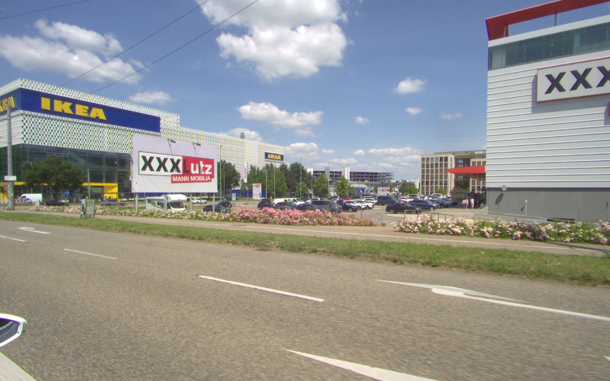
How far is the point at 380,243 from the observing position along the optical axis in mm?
9136

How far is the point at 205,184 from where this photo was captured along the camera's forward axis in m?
29.5

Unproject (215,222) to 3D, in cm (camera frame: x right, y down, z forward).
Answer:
(-492, 168, 1742)

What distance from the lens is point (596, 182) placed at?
41274 millimetres

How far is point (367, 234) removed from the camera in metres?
11.7

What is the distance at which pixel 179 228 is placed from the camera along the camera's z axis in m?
13.4

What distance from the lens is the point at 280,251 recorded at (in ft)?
30.1

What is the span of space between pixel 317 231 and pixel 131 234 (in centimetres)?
771

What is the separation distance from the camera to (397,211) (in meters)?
43.6

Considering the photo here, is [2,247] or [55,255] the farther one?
[2,247]

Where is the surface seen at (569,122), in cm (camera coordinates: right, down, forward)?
(3569, -880, 4284)

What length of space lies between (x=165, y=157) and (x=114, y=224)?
1178 centimetres

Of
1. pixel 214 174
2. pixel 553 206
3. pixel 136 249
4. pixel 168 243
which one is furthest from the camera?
pixel 553 206

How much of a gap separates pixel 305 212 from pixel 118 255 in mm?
12490

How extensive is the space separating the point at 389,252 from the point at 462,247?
2.23 m

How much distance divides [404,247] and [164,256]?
20.9 ft

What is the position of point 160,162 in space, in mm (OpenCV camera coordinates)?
(-11667, -2193, 25845)

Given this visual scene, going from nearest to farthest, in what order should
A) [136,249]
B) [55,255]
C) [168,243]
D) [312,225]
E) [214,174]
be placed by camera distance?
[55,255] < [136,249] < [168,243] < [312,225] < [214,174]

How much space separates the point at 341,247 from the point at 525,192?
48.2 m

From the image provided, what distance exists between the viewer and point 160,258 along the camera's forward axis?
26.3ft

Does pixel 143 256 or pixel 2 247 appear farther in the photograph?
pixel 2 247

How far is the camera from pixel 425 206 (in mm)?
48860

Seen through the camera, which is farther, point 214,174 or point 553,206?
point 553,206
